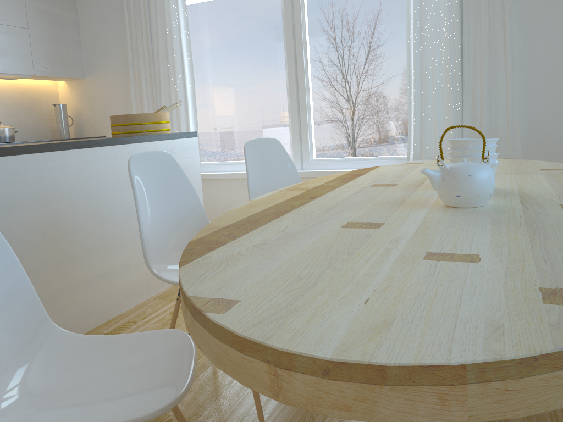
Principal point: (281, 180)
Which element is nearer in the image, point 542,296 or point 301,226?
point 542,296

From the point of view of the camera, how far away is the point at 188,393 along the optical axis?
71.2 inches

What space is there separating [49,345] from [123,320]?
1463 millimetres

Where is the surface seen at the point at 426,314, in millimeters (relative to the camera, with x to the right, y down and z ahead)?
(182, 168, 610)

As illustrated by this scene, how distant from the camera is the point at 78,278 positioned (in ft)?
7.83

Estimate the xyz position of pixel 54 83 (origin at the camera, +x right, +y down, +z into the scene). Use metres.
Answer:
(-2.40, -1.02, 5.14)

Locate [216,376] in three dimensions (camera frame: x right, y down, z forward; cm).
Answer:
(-25, 77, 192)

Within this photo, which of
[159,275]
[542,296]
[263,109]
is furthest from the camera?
[263,109]

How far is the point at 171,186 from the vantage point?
1.90 meters

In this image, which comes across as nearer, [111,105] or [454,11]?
[454,11]

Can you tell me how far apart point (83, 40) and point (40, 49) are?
20.1 inches

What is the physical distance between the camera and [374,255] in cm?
88

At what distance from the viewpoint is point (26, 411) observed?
36.7 inches

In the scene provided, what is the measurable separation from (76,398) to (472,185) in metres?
1.02

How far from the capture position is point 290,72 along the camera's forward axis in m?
4.16

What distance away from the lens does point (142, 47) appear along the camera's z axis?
4593mm

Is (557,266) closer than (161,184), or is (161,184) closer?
(557,266)

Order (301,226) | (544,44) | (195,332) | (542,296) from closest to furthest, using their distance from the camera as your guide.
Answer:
(542,296)
(195,332)
(301,226)
(544,44)

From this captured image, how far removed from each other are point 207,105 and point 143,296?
223 centimetres

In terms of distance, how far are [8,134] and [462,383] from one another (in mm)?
4694

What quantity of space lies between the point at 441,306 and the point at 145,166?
54.4 inches

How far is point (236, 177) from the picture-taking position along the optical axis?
4391 millimetres

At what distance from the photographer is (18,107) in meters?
4.75
